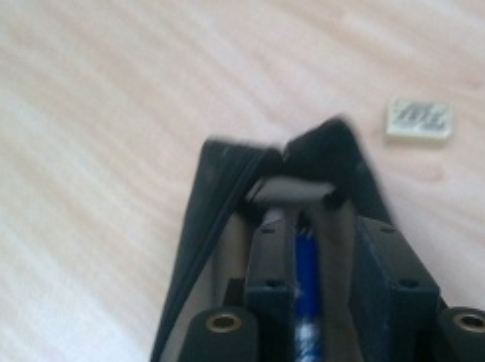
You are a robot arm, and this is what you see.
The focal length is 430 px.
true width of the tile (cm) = 2
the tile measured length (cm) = 3
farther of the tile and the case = tile
